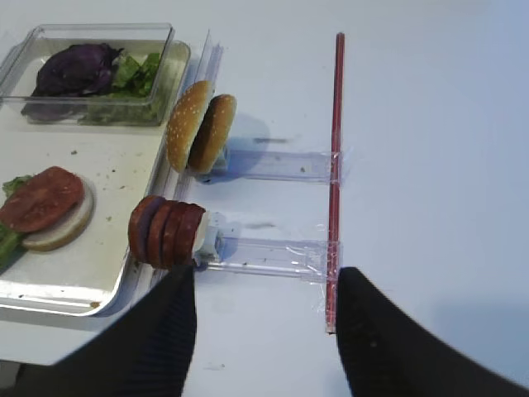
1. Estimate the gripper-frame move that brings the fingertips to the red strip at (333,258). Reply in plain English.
Using the gripper's own axes, the move from the fingertips to the red strip at (333,258) is 66 millimeters to the right, 134 millimeters down and 237 millimeters forward.
